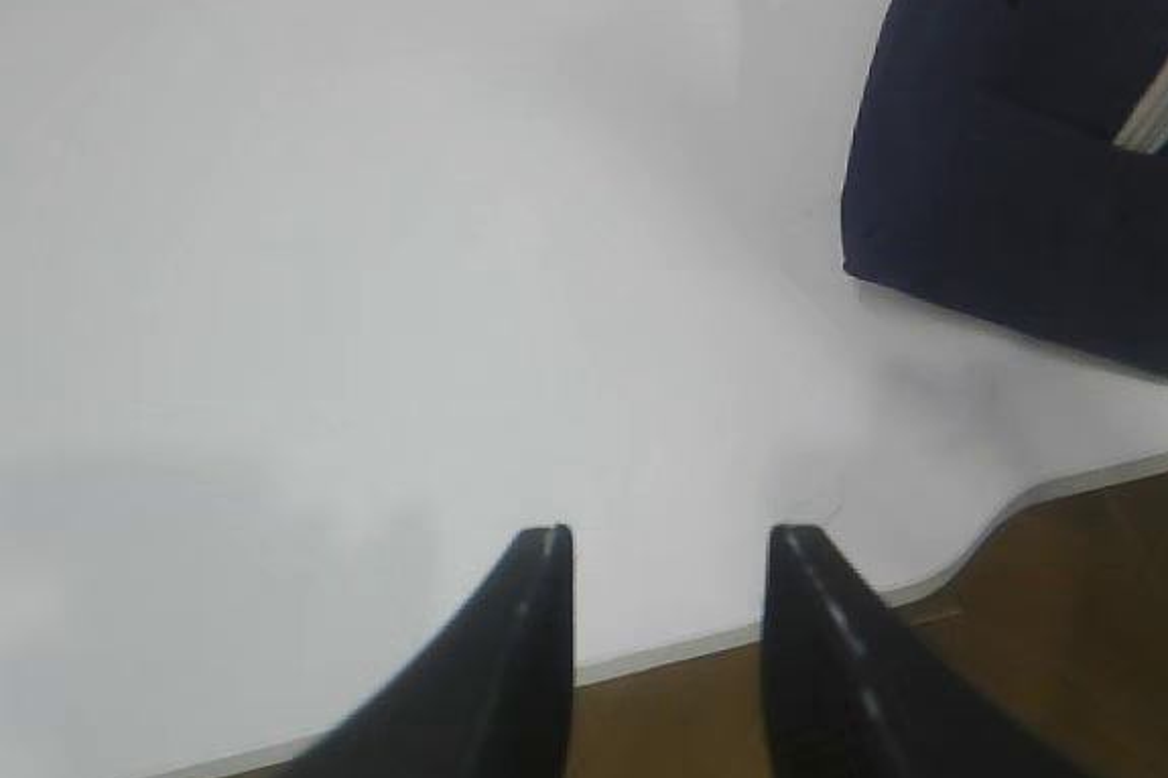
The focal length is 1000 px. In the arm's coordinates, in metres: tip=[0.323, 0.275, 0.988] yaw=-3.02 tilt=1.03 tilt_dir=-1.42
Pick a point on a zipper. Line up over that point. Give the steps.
Zipper: at (1166, 112)
Where the gripper would land: below the image
Error right in the image ≈ 0.152 m
Error up in the image ≈ 0.202 m
Image right, in the arm's axes = (cos(yaw), sin(yaw)) = (cos(-3.02), sin(-3.02)) = (-0.993, -0.121)
Image up, in the arm's axes = (-sin(yaw), cos(yaw)) = (0.121, -0.993)
Move = error right · image right + error up · image up = 0.152 · (-0.993, -0.121) + 0.202 · (0.121, -0.993) = (-0.126, -0.219) m
Target = tip + move = (0.323, 0.275) + (-0.126, -0.219) = (0.197, 0.056) m
Distance to move = √((-0.126)² + (-0.219)²) = 0.253 m
Lined up before the move (within 0.02 m)? 0.253 ≥ 0.02, so no
